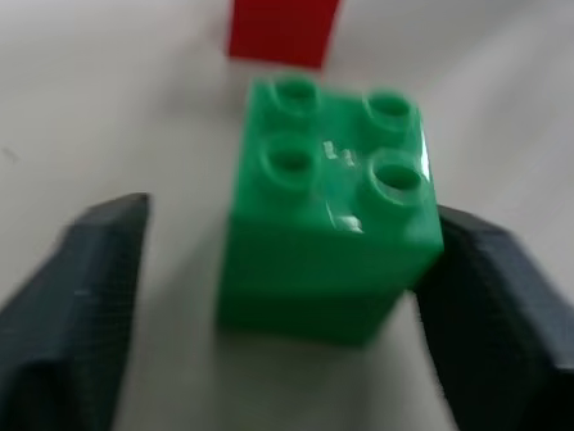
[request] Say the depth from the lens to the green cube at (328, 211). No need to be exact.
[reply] ~8 cm
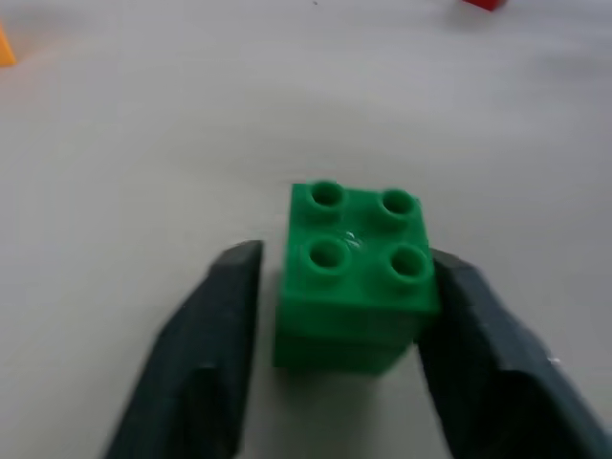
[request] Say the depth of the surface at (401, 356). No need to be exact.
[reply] ~9 cm
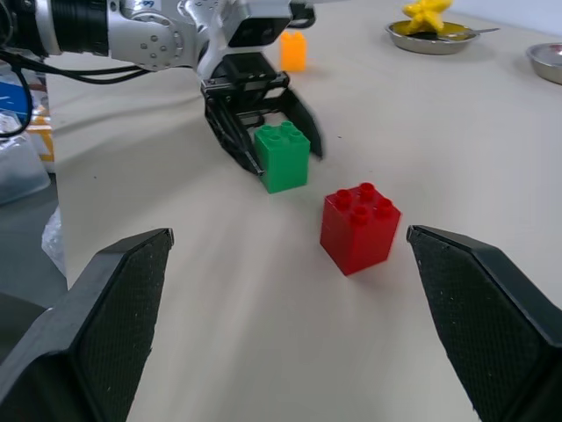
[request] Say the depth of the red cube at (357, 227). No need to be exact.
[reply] ~18 cm
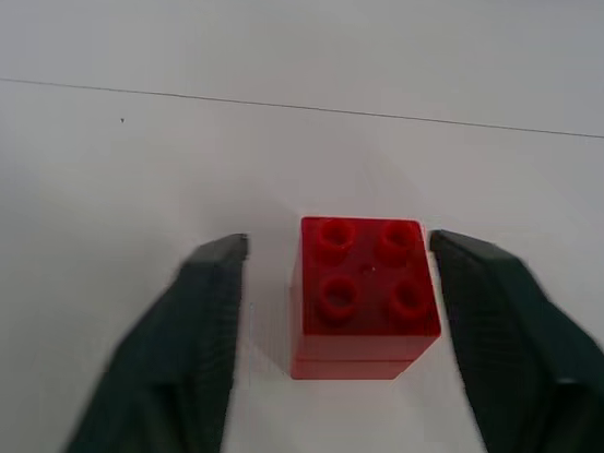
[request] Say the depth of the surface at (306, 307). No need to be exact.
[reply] ~10 cm
